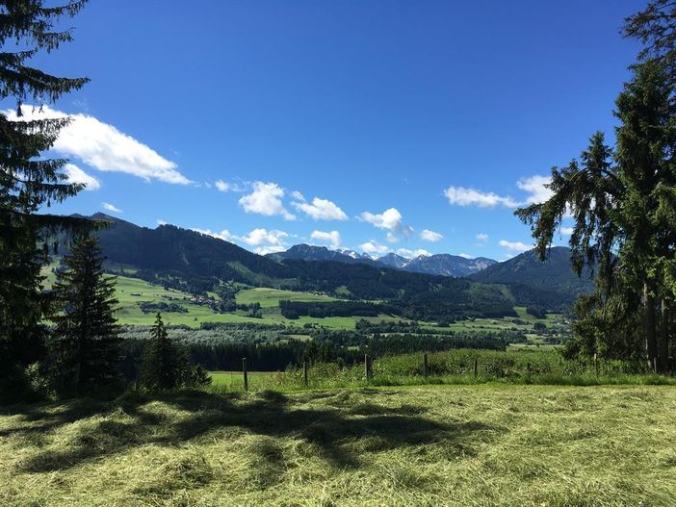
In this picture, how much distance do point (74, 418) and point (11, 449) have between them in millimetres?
2208

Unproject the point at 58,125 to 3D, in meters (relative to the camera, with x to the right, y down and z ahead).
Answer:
(-8.63, -3.95, 13.52)

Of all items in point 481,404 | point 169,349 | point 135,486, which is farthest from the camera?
point 169,349

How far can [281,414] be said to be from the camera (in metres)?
9.56

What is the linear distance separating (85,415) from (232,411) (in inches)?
134

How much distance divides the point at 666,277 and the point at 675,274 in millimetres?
293

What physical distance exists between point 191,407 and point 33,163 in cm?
863

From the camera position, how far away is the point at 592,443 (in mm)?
7141

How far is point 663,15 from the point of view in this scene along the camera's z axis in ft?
48.8

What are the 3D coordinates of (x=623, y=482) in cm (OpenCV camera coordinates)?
(350, 281, 537)

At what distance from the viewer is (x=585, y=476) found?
5590mm

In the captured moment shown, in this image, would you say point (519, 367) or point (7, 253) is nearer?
point (7, 253)

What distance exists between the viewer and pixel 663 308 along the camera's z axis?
19.9 metres

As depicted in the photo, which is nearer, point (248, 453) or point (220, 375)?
point (248, 453)

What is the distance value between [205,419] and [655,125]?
20821mm

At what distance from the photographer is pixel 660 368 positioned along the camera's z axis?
1956 centimetres

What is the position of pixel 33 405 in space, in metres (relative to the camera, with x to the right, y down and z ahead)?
(-9.08, 4.53, 13.05)

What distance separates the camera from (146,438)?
795 cm

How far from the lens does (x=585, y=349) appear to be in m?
24.6

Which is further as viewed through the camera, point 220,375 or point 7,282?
point 220,375

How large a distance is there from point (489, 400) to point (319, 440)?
5717 millimetres

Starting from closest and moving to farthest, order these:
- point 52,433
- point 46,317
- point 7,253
point 52,433, point 7,253, point 46,317

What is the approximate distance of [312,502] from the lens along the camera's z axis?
502 cm
